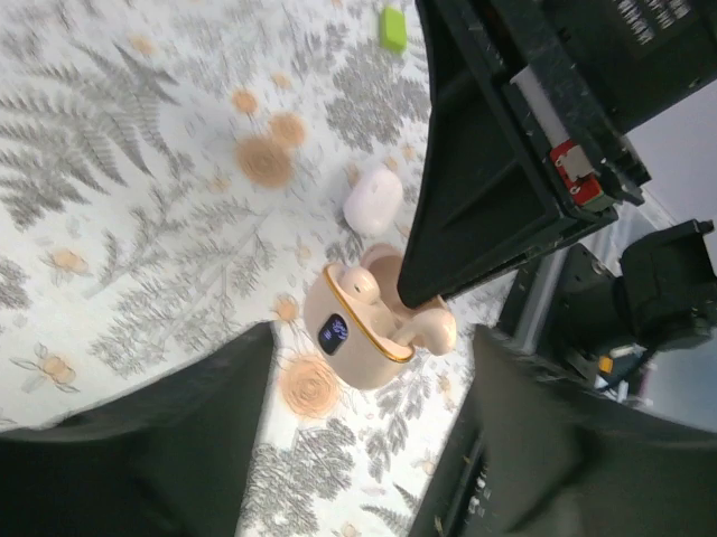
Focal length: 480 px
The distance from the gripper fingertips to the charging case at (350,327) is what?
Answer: The fingertips are 0.040 meters from the charging case at (350,327).
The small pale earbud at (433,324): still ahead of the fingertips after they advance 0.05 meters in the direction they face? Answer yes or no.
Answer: no
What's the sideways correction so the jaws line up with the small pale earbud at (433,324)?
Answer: That's 0.023 meters right.
